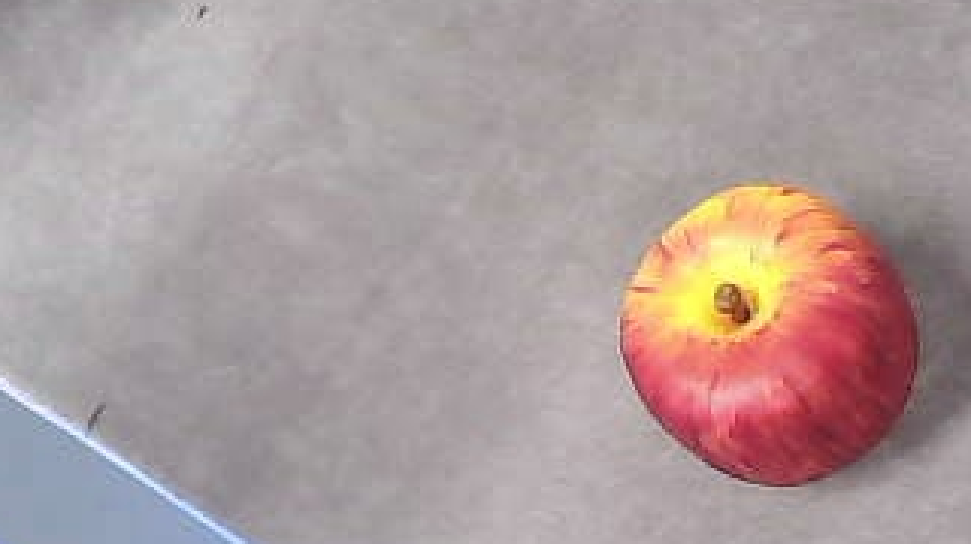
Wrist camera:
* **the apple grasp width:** 7.1 cm.
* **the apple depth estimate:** 31.6 cm.
